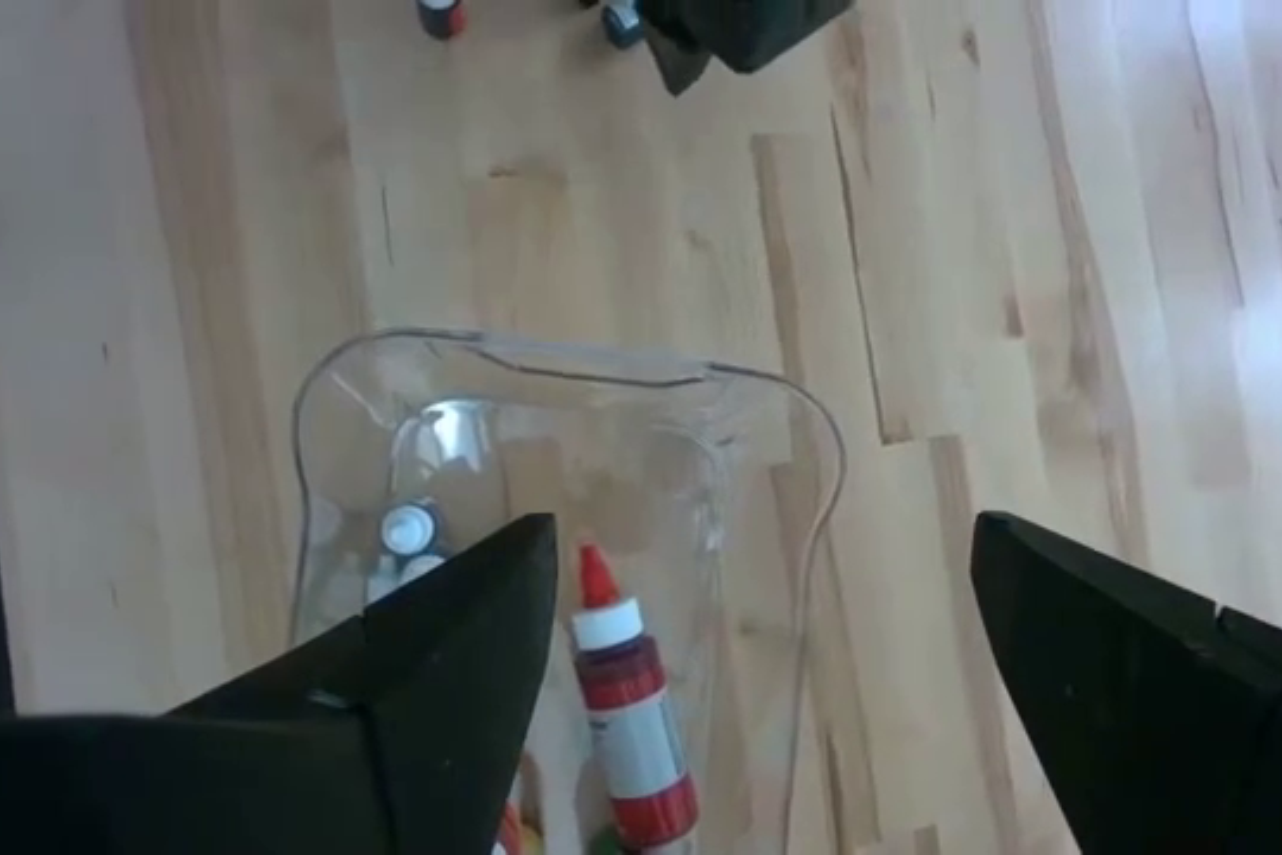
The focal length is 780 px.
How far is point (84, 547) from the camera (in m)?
0.291
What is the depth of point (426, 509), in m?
0.296
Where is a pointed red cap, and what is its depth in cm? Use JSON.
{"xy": [601, 592], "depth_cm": 31.2}
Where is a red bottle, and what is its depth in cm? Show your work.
Location: (637, 746)
Endpoints: (587, 704), (665, 683)
Apparent span = sqrt((665 - 587)^2 + (704 - 683)^2) = 81 px
Real span: about 3.1 cm
Distance = focal length * real span / apparent span = 780 * 3.1 / 81 = 29.9 cm
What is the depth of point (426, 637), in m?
0.069
